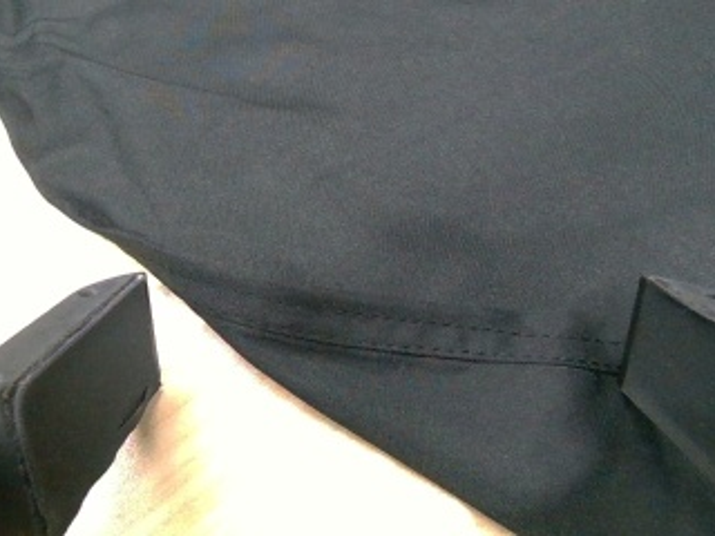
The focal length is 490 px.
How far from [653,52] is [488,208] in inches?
3.85

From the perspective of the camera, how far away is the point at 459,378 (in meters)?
0.107

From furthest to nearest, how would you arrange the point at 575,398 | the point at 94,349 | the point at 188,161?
1. the point at 188,161
2. the point at 575,398
3. the point at 94,349

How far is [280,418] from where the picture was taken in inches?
4.22

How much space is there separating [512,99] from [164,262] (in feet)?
0.403

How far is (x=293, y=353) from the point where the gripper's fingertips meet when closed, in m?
0.025

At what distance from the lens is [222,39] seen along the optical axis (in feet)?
0.577

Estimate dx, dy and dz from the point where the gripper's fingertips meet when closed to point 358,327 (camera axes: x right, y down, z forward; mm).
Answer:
(-6, 6, 2)

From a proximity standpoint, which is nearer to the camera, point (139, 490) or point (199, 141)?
point (139, 490)

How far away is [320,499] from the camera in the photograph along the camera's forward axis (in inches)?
4.47

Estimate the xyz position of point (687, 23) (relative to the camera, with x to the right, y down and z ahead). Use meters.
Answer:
(0.117, -0.087, 0.174)

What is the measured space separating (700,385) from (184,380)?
0.099 m

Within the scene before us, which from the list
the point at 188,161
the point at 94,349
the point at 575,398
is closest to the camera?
the point at 94,349

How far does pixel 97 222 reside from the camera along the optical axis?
0.134m

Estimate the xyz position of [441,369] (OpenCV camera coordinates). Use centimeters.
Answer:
(1.9, 2.3, 10.9)

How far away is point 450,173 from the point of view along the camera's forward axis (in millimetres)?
142

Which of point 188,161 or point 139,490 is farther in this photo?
point 188,161

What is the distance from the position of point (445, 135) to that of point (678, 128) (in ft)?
0.239

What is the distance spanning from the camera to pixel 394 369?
110mm

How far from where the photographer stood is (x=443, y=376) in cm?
10.7

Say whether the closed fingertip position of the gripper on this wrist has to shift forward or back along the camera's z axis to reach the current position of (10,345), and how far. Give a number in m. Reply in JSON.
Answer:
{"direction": "back", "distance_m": 0.047}

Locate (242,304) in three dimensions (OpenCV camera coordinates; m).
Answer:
(-0.028, 0.009, 0.119)

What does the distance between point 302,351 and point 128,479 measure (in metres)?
0.048

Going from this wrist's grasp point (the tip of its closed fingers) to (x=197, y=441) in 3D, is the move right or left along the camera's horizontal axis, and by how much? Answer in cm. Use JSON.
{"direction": "left", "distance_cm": 4.5}

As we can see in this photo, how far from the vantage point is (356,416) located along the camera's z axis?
0.102 meters

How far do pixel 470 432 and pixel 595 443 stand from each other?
0.024 meters

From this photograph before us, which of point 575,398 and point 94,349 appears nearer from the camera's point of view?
point 94,349
